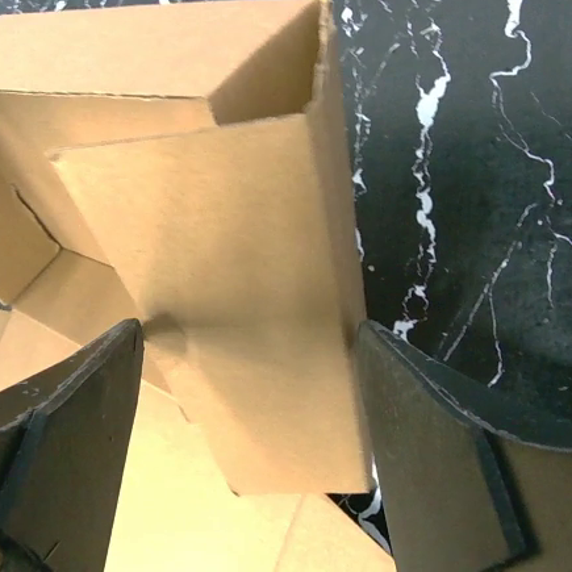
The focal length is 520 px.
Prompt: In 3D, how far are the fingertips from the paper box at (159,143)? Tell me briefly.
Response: The distance from the fingertips to the paper box at (159,143) is 6 centimetres.

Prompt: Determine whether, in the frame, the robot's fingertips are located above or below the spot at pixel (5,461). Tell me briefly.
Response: The robot's fingertips appear above the spot at pixel (5,461) in the frame.

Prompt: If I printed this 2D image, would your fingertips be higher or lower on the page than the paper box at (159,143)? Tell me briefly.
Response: In the 2D image, the fingertips appear lower than the paper box at (159,143).

